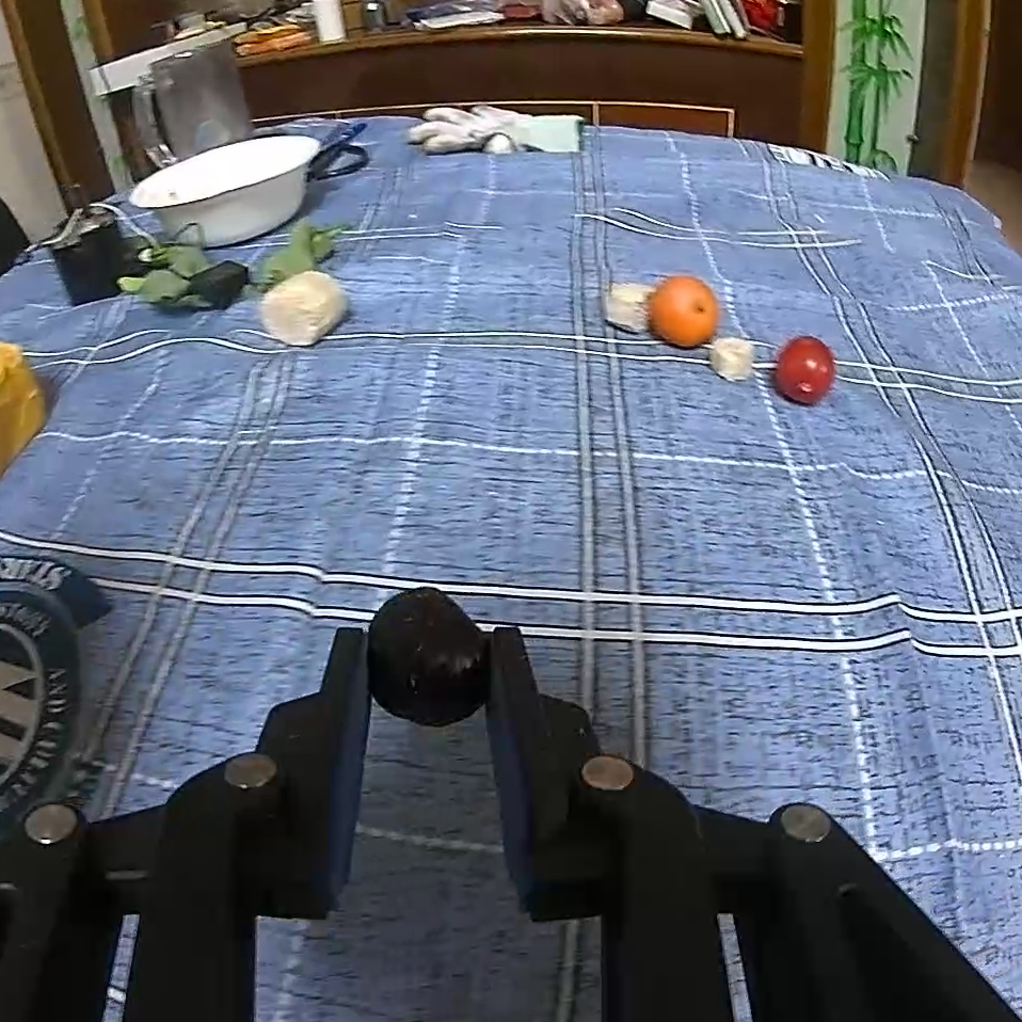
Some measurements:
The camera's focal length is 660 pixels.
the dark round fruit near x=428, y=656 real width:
0.8 inches.
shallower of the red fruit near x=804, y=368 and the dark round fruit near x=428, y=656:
The dark round fruit.
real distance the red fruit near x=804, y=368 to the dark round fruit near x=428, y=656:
9.2 inches.
